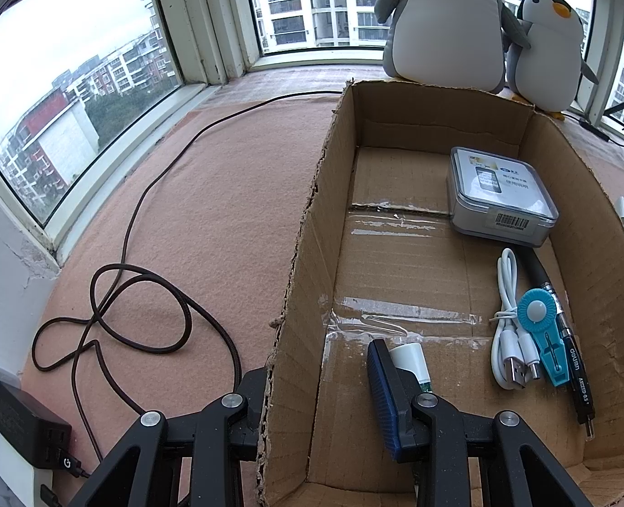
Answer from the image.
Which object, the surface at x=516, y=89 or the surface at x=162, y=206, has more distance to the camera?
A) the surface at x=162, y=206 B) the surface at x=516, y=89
B
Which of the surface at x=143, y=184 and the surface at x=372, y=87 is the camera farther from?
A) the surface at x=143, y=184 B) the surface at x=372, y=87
A
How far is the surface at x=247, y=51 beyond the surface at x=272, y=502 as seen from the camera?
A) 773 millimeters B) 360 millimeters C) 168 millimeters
B
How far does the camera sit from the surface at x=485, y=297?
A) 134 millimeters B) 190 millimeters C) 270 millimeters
A
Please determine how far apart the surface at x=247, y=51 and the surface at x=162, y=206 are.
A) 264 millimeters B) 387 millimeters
B
